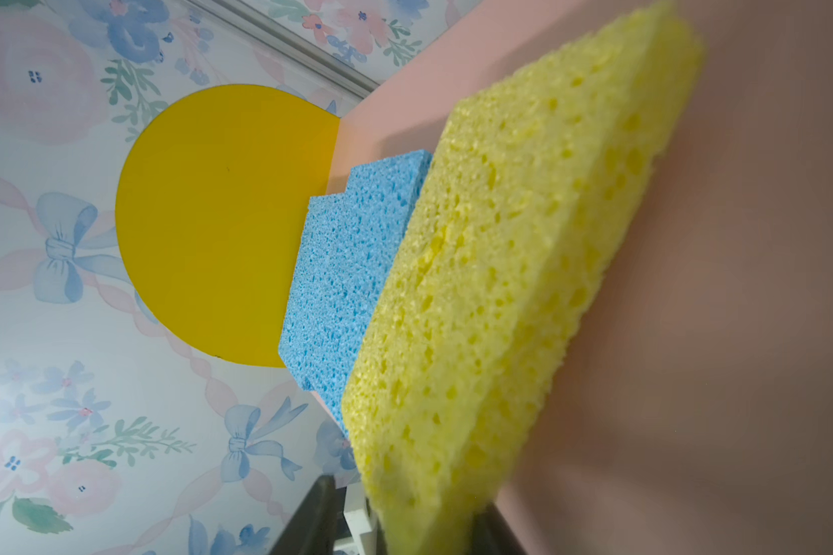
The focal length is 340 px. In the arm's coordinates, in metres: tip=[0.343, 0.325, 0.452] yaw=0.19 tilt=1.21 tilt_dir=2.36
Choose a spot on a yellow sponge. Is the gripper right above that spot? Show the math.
Yellow sponge: at (549, 145)
Spot straight below the gripper: (391, 493)
Offset right in the image ~ 0.062 m
Offset up in the image ~ 0.069 m
Image right, in the arm's axes = (cos(yaw), sin(yaw)) = (cos(0.19), sin(0.19)) = (0.982, 0.189)
Image up, in the arm's axes = (-sin(yaw), cos(yaw)) = (-0.189, 0.982)
Move = offset right * image right + offset up * image up = 0.062 * (0.982, 0.189) + 0.069 * (-0.189, 0.982) = (0.048, 0.079) m
New position = tip + move = (0.343, 0.325) + (0.048, 0.079) = (0.391, 0.404) m
Distance to move = sqrt(0.048**2 + 0.079**2) = 0.092 m
Lined up (within 0.02 m)? 0.092 >= 0.02, so no
